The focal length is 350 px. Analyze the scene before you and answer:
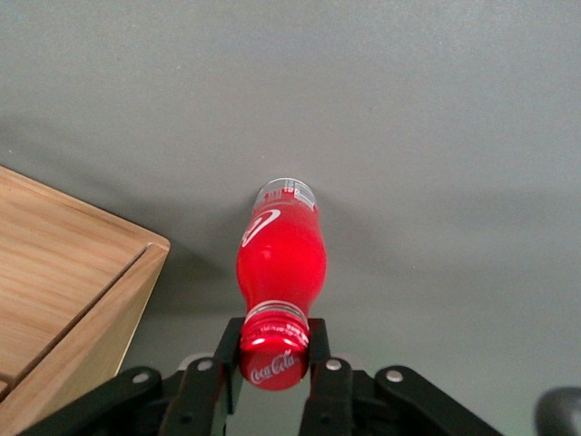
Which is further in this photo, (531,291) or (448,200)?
(531,291)

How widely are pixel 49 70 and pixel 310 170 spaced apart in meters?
0.209

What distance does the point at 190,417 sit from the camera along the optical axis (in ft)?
0.259

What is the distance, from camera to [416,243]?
0.316 meters

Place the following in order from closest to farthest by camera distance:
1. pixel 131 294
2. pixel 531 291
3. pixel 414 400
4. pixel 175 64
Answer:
pixel 414 400 → pixel 131 294 → pixel 175 64 → pixel 531 291

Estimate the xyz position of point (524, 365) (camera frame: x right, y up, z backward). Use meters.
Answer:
(0.246, -0.158, -0.372)

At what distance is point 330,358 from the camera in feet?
0.369

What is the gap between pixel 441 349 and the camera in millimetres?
360

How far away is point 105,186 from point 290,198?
161 mm

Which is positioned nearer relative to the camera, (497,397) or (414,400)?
(414,400)

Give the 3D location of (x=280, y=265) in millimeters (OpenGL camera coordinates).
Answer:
(-7, -24, -175)

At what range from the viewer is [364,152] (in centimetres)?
28.5

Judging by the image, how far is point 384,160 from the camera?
11.32 inches

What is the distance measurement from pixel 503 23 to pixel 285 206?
0.212 m

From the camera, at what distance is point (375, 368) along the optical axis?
0.365 m

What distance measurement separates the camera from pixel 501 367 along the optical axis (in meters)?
0.372

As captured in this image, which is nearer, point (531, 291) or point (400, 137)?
point (400, 137)

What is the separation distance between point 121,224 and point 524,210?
347mm

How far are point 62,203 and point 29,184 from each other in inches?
1.22

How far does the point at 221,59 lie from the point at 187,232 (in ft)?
0.473

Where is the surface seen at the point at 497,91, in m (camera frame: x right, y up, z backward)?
(0.158, 0.099, -0.271)

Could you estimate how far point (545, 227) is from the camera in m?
0.314

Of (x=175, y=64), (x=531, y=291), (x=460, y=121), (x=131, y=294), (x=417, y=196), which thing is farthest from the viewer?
(x=531, y=291)
